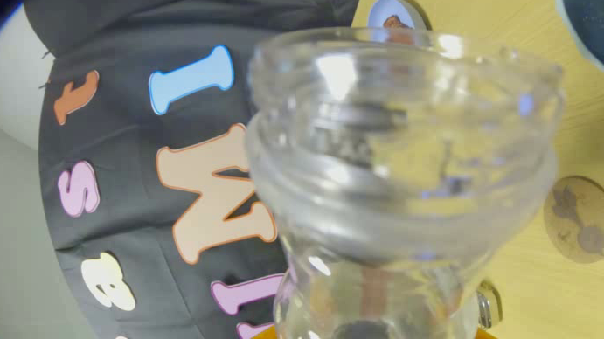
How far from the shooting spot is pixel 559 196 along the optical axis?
0.608 feet

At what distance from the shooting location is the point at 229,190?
2.575 feet

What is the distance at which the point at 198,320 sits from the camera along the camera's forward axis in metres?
0.761

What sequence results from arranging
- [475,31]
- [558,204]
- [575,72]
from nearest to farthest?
[575,72] < [558,204] < [475,31]

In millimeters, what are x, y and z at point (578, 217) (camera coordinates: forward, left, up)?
(160, -238, -40)

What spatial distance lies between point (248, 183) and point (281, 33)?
52.0cm

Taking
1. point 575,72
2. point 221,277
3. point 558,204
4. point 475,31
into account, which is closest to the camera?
point 575,72

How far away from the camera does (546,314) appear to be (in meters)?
0.196

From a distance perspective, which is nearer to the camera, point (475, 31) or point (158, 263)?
point (475, 31)

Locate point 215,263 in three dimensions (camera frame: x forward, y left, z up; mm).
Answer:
(775, 267, -299)

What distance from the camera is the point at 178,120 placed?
2.730 ft

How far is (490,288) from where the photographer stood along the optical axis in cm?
31.0

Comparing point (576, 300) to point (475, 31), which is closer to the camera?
point (576, 300)

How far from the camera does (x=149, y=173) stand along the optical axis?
2.670ft

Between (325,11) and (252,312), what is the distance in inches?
41.77

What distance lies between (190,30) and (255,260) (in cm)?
89.6

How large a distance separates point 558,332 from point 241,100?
35.45 inches

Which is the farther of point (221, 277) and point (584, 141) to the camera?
point (221, 277)

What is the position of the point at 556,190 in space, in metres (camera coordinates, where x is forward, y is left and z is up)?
(0.190, -0.234, -0.014)

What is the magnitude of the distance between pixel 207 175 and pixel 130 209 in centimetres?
31.1

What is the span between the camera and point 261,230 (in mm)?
770

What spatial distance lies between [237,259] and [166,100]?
615 millimetres

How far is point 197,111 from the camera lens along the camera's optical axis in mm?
826
